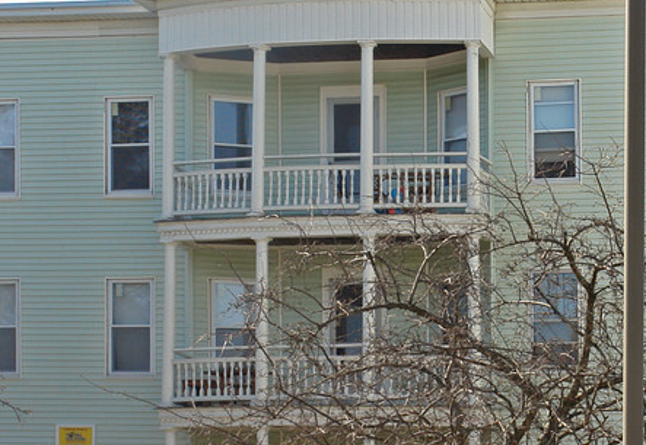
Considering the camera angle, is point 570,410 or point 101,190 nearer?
point 570,410

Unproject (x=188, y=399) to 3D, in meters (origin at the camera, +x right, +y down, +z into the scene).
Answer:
(-2.00, 2.63, 24.54)

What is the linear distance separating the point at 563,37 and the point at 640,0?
1545 cm

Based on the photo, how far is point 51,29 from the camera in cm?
2668

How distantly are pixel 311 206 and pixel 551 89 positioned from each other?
4.10 m

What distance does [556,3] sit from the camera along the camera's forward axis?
24964 millimetres

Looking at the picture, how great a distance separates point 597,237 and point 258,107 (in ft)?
17.6

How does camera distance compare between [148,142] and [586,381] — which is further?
[148,142]

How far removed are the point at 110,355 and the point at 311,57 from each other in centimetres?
568

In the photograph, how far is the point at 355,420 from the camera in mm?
15219

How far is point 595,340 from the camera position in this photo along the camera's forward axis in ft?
52.2

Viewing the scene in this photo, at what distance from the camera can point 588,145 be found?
2471cm

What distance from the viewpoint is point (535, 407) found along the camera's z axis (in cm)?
1474

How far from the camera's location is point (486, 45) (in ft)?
81.0

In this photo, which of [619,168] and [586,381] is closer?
[586,381]

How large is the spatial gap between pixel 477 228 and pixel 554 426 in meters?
3.90

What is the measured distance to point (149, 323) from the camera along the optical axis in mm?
26161

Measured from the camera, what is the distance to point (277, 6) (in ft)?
81.9

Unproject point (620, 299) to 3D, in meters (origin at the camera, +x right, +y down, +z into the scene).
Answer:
(3.15, 0.82, 17.30)

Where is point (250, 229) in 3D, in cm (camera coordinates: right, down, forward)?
(-108, 11, 2455)

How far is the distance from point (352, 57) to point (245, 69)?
192 centimetres
